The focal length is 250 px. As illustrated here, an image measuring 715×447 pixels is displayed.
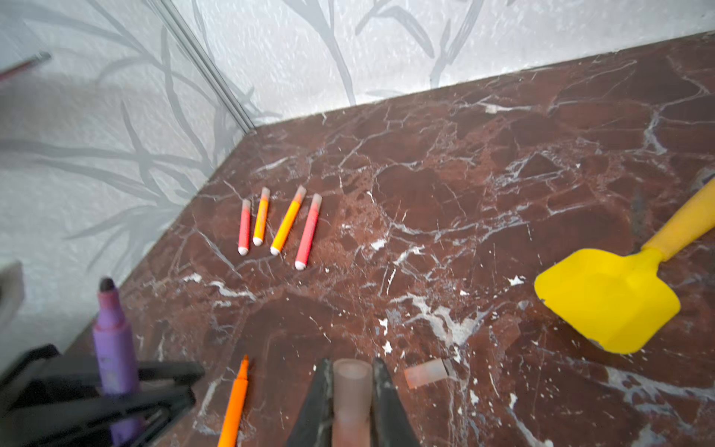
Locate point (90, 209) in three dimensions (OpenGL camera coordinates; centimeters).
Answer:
(-54.9, 3.4, -53.5)

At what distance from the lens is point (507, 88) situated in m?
0.43

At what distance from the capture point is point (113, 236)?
0.57m

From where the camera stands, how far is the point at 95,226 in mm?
544

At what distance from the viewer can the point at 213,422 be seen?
0.920ft

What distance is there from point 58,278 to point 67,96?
1.115ft

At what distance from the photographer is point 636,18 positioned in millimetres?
384

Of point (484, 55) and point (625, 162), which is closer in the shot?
point (625, 162)

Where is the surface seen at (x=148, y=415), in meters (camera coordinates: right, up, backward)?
(-0.118, -0.105, -0.148)

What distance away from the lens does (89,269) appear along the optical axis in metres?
0.54

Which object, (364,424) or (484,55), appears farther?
(484,55)

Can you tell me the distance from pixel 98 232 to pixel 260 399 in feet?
1.81

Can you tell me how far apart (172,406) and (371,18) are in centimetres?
62.4

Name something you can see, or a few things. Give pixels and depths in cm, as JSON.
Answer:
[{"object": "table", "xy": [464, 173], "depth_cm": 35.6}]

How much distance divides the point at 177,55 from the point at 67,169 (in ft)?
1.21

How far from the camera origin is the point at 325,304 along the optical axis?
0.32 metres

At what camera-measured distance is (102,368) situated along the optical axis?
0.449 feet

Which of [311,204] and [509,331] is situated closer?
[509,331]
